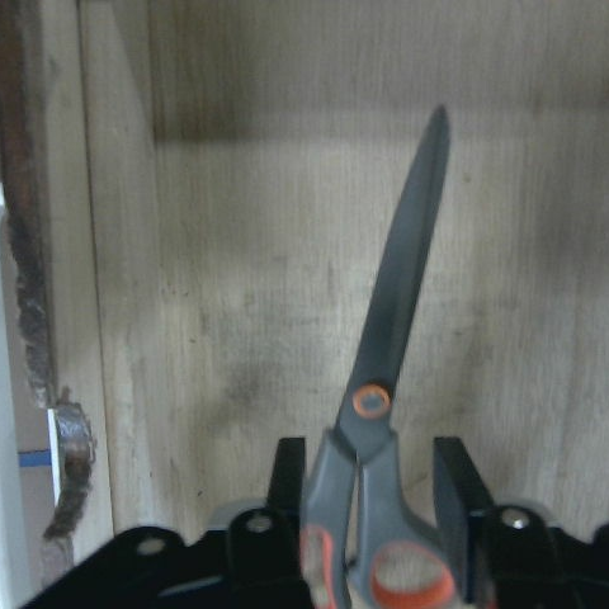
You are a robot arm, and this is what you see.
> Work out how far left or right the scissor handle at [391, 529] is from the claw.
Best guess: 1.0 cm right.
> How much distance separates the camera from the scissor handle at [391, 529]?
Approximately 19.7 cm.
